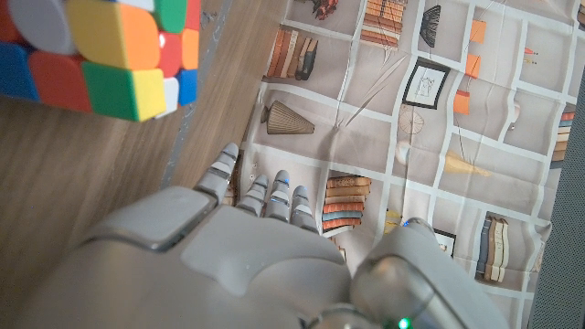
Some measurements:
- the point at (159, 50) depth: 85 millimeters.
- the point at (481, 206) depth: 548 millimeters.
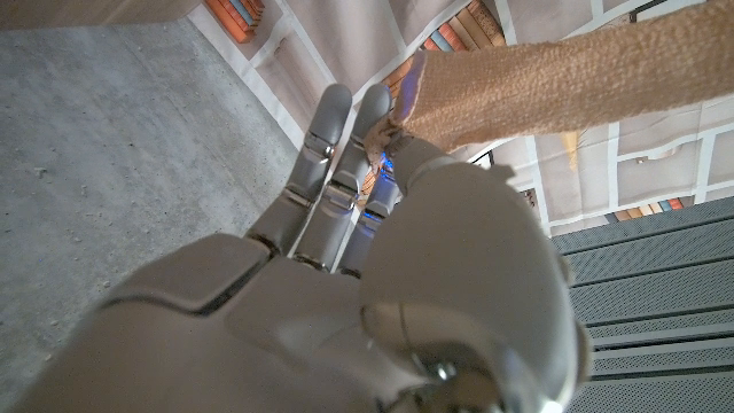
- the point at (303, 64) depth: 578 millimeters.
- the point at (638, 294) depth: 1156 millimeters.
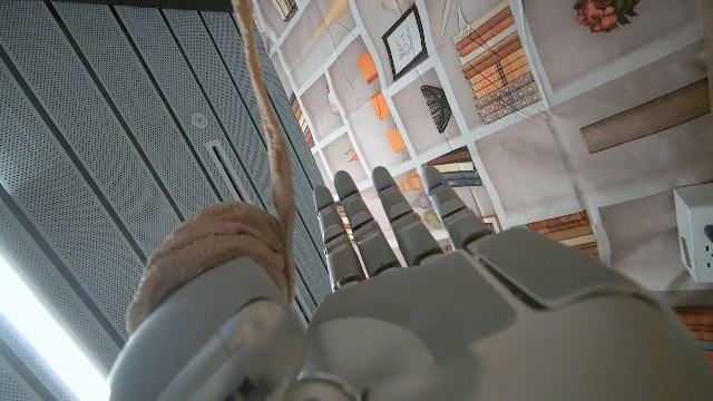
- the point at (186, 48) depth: 1305 millimeters.
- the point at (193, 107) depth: 1285 millimeters.
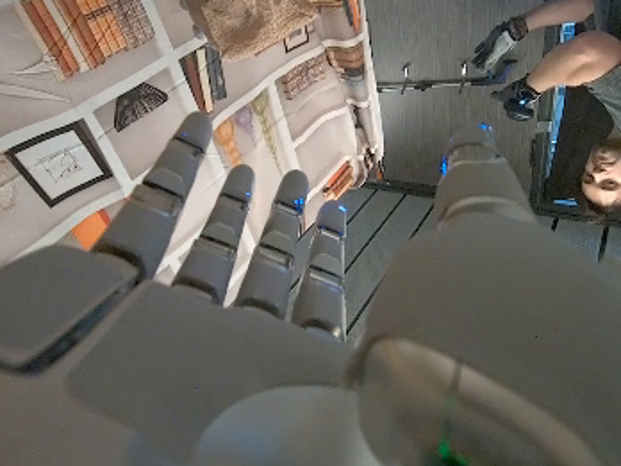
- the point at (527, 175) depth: 2040 millimeters.
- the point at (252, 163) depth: 883 millimeters.
